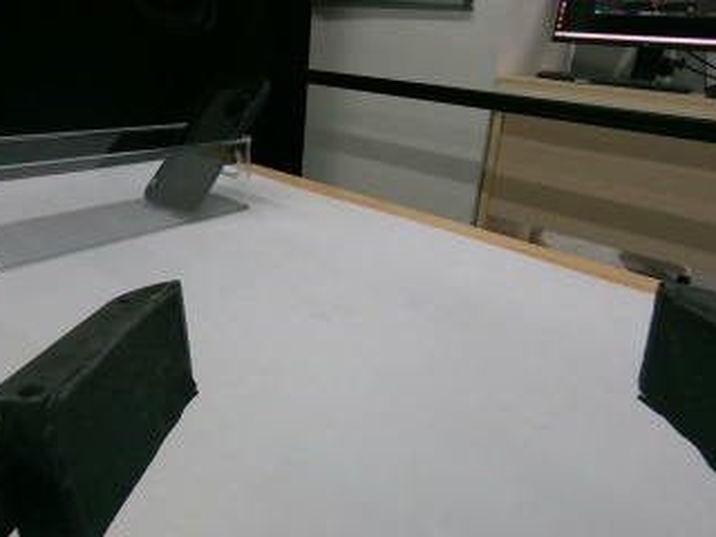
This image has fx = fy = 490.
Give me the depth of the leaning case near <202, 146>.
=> roughly 44.0 cm
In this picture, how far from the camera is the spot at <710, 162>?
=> roughly 118.6 cm
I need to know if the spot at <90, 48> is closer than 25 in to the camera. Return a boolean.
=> false
